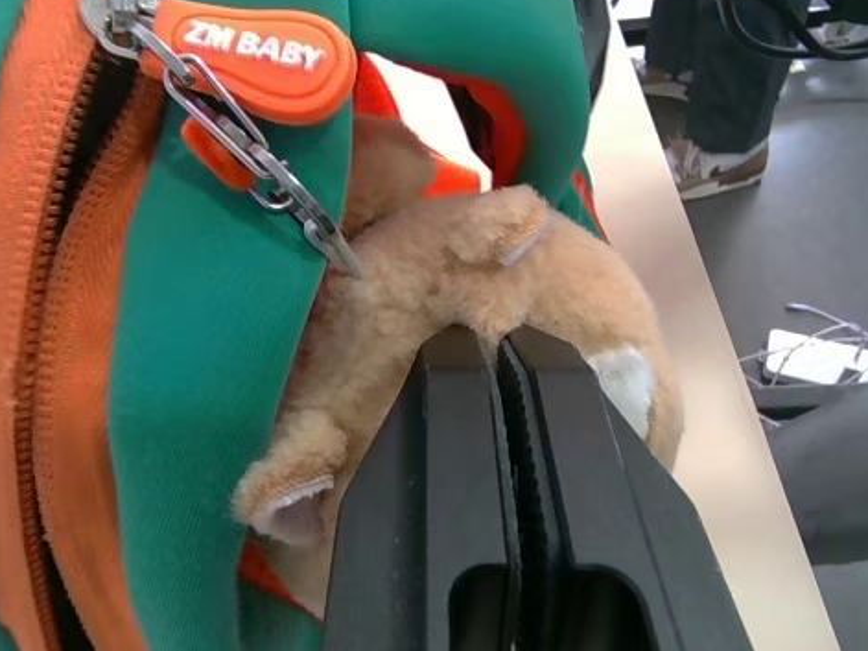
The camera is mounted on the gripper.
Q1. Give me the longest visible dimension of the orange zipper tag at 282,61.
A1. 0.8 inches

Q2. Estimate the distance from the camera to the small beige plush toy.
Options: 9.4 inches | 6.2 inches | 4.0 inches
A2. 4.0 inches

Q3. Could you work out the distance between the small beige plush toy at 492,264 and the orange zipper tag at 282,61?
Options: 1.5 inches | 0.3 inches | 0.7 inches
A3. 1.5 inches

